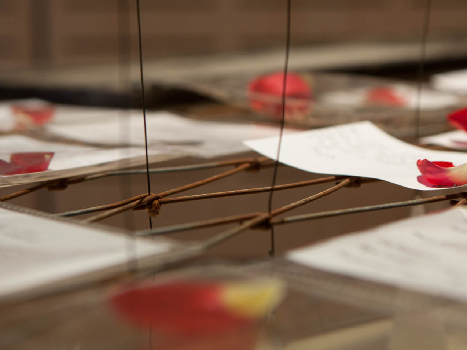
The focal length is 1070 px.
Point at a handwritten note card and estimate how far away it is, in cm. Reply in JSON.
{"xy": [381, 156], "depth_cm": 60.7}
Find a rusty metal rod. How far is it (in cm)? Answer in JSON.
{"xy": [246, 191], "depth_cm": 54.4}
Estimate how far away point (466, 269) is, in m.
0.438
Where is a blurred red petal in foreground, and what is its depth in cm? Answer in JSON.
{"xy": [198, 305], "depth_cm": 41.7}
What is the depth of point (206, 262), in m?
0.452
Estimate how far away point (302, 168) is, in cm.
57.5
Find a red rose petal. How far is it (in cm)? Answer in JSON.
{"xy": [14, 164], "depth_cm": 58.5}
